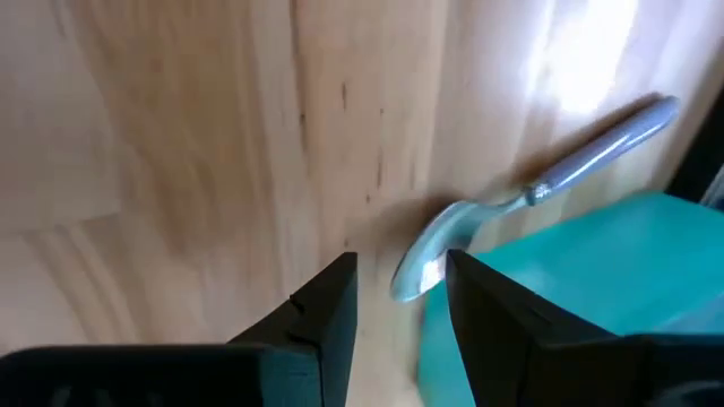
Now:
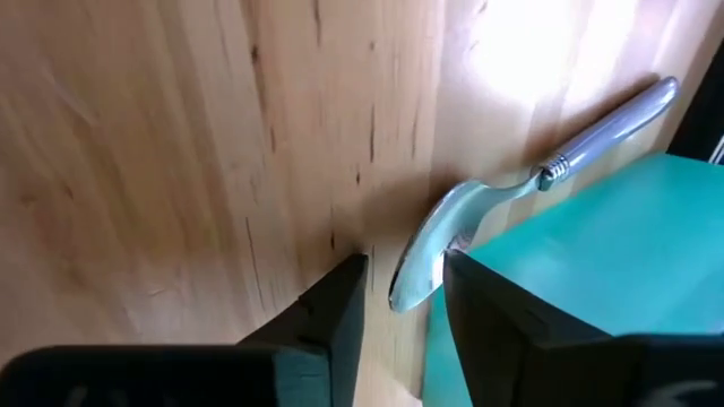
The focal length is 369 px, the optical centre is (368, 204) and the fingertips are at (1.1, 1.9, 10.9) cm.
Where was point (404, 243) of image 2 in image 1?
[404, 248]
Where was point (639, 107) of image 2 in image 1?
[637, 126]
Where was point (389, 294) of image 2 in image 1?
[390, 287]
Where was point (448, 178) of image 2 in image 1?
[443, 198]
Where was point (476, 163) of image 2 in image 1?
[468, 186]
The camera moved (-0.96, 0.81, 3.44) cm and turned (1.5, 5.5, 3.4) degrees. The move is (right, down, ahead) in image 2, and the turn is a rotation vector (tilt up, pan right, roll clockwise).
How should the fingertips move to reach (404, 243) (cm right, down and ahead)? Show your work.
Same point in image 1: (404, 248)
Lens distortion: small
Without the rotation = (404, 248) rotated by (-1.5, -5.5, -3.4) degrees = (371, 256)
Shift in x = 371 - 404 = -33 px
Pixels from centre = 371 - 368 = 3 px
Depth = (focal length · move right - pixels from centre · move ahead) / shift = (369 · (-0.96) - 3 · 3.44) / (-33) = (-354.24 - 10.32) / (-33) = -364.56 / (-33) = 11.0 cm
Right of the camera = (x - centre x) · depth / focal length = (404 - 368) · 11.0 / 369 = 1.1 cm
Down from the camera = (y - centre y) · depth / focal length = (243 - 204) · 11.0 / 369 = 1.2 cm
Offset = (right, down, depth) - fingertips = (1.1, 1.2, 11.0) - (1.1, 1.9, 10.9) = (0.0, -0.7, 0.1) cm
Between the fingers? yes
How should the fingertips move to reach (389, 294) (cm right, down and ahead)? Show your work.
Same point in image 1: (390, 287)
Lens distortion: small
Without the rotation = (390, 287) rotated by (-1.5, -5.5, -3.4) degrees = (360, 297)
Shift in x = 360 - 389 = -29 px
Pixels from centre = 360 - 368 = -8 px
Depth = (focal length · move right - pixels from centre · move ahead) / shift = (369 · (-0.96) - (-8) · 3.44) / (-29) = (-354.24 - (-27.52)) / (-29) = -326.72 / (-29) = 11.3 cm
Right of the camera = (x - centre x) · depth / focal length = (389 - 368) · 11.3 / 369 = 0.6 cm
Down from the camera = (y - centre y) · depth / focal length = (294 - 204) · 11.3 / 369 = 2.8 cm
Offset = (right, down, depth) - fingertips = (0.6, 2.8, 11.3) - (1.1, 1.9, 10.9) = (-0.5, 0.9, 0.4) cm
Between the fingers? yes
